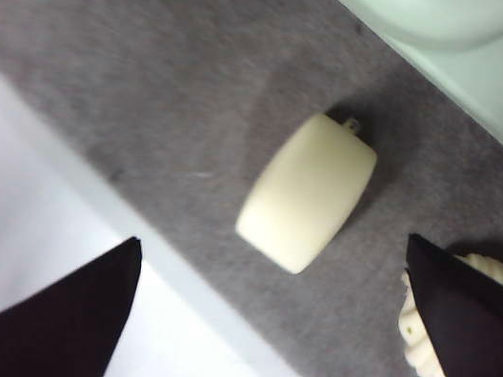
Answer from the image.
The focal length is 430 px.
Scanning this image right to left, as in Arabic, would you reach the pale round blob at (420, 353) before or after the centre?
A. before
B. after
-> A
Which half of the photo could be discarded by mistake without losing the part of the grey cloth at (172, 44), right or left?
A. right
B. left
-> A
